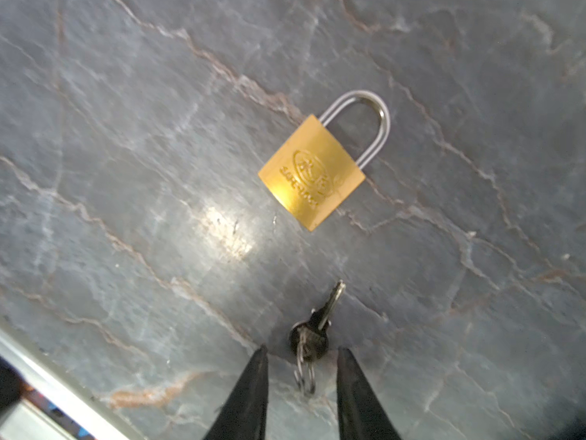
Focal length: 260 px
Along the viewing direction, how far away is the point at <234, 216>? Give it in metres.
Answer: 0.095 m
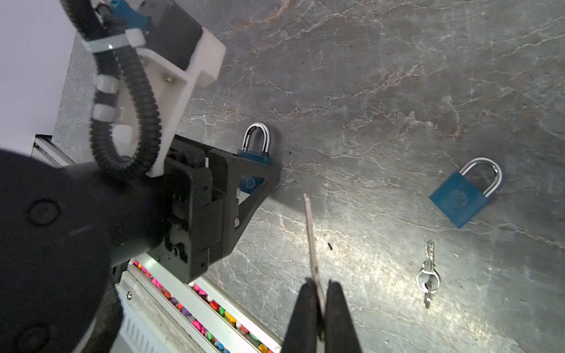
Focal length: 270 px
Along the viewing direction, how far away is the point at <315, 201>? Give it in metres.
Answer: 0.233 m
